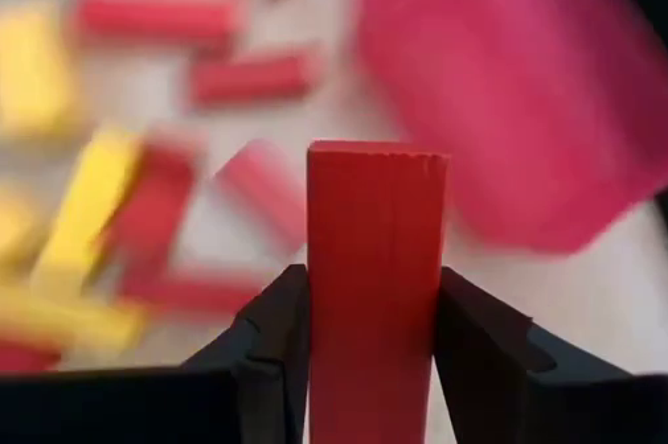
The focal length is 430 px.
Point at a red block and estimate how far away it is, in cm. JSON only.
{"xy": [376, 181], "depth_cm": 8.6}
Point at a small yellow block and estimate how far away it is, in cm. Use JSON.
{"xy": [23, 316], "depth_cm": 19.3}
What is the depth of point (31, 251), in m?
0.20
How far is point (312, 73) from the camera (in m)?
0.25
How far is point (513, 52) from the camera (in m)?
0.29
